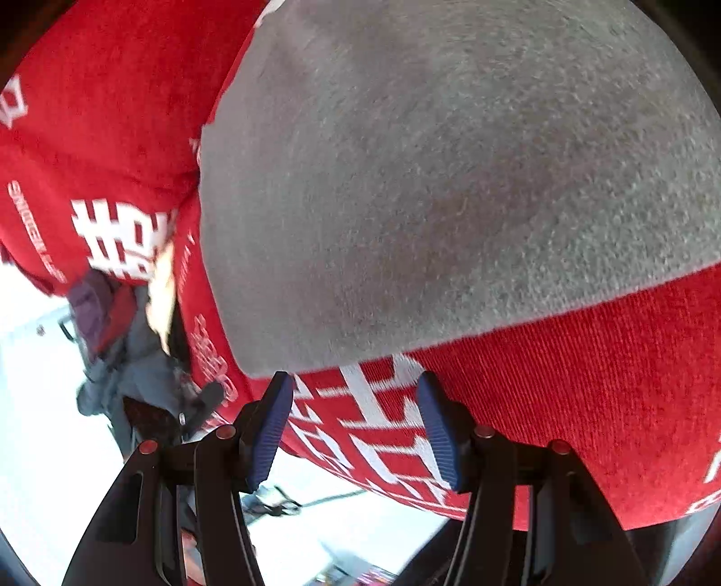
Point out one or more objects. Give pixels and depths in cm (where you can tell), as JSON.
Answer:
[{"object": "grey garment", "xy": [451, 180]}, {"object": "bright white floor", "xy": [40, 428]}, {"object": "red seat", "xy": [586, 383], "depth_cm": 7.3}]

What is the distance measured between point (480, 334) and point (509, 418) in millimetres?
42

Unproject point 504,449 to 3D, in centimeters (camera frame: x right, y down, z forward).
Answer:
(4.4, 4.3, 6.4)

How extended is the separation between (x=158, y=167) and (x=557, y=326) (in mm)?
465

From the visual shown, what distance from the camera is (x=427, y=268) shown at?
10.7cm

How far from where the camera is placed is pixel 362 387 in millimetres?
159

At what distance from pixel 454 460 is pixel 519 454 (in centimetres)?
2.3

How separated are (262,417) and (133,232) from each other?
563 millimetres

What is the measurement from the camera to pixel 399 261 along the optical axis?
0.378ft

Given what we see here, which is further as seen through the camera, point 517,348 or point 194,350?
point 194,350

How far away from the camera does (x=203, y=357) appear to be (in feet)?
1.69

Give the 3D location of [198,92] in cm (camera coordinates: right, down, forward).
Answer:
(-17.8, -23.7, 20.6)

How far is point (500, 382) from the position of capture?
9.9 cm

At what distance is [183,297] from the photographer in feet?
1.79

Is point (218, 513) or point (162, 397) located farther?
point (162, 397)

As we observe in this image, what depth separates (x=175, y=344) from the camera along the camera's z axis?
0.61m

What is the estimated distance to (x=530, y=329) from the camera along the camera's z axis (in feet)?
0.28

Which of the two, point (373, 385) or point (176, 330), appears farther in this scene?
point (176, 330)
